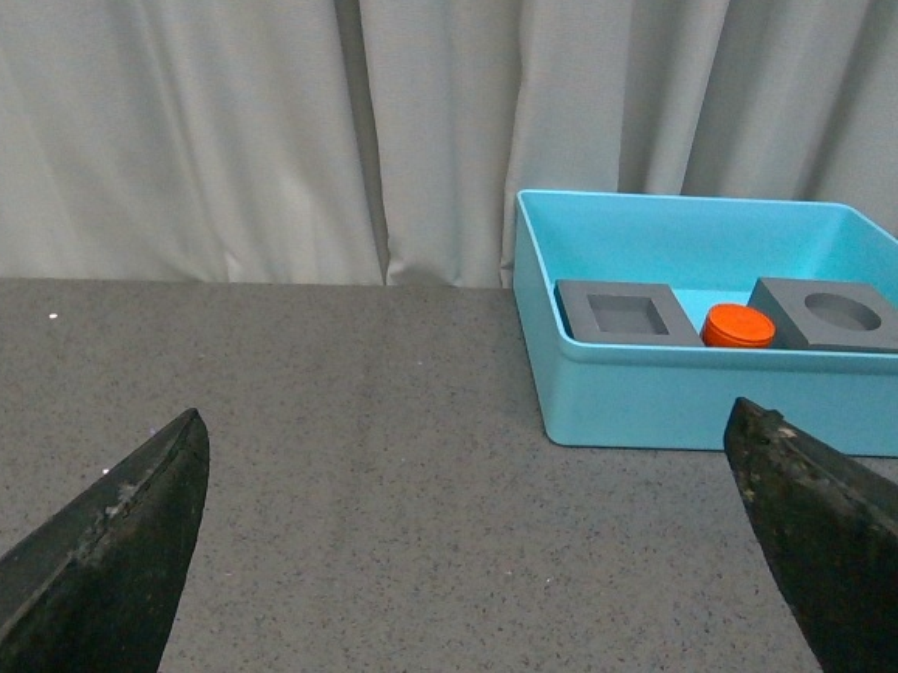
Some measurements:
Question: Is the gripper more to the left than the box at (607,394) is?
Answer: Yes

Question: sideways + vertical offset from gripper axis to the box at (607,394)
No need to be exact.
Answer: Right: 13 centimeters, then down: 19 centimeters

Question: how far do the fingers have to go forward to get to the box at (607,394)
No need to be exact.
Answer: 25 centimeters

